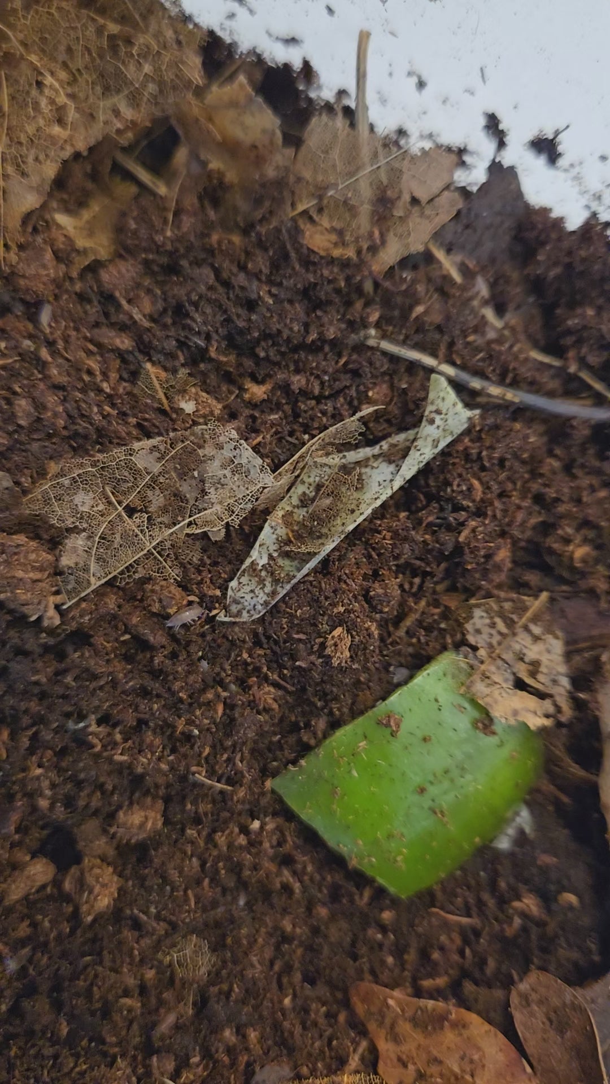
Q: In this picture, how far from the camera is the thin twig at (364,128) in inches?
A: 4.5 inches
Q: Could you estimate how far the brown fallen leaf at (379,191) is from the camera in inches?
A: 4.7 inches
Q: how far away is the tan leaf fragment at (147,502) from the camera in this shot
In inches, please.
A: 4.9 inches
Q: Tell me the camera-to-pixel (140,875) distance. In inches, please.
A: 4.9 inches
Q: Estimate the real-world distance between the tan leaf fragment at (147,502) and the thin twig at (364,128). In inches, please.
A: 3.0 inches
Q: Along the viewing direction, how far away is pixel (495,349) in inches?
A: 5.0 inches
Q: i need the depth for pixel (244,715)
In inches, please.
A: 5.2 inches
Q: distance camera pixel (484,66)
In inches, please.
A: 4.5 inches
